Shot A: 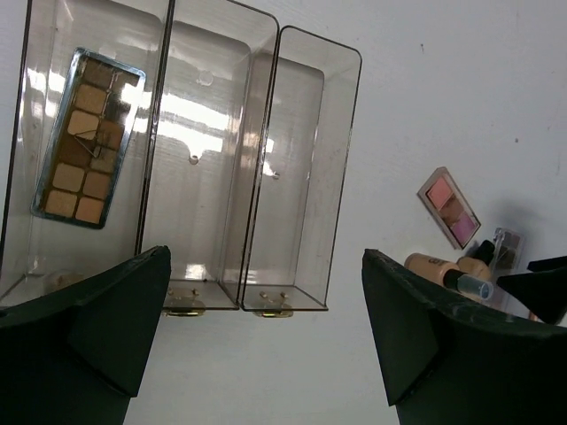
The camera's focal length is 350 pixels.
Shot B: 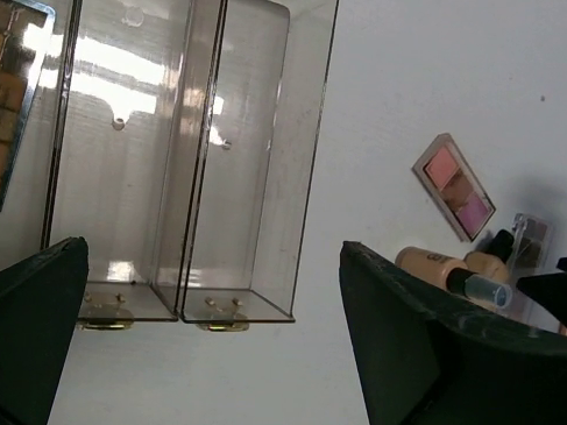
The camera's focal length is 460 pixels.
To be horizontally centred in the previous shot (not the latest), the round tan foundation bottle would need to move left.
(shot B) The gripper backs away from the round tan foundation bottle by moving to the left.
